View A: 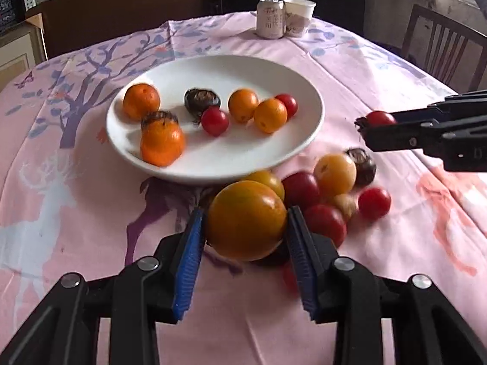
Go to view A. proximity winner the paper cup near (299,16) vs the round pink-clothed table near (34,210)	the round pink-clothed table
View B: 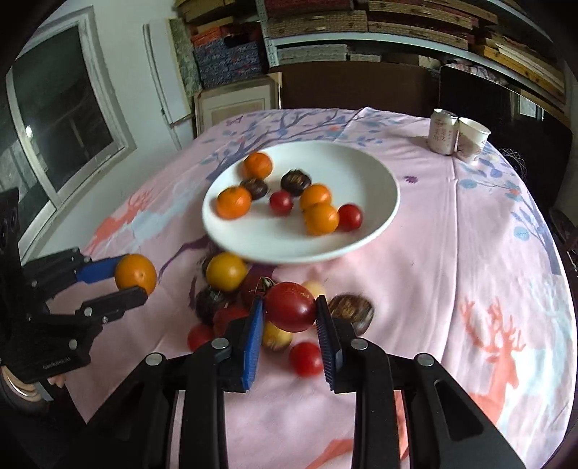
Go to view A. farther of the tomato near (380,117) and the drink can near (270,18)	the drink can
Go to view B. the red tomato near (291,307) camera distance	10.9 centimetres
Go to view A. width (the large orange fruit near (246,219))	3.5 centimetres
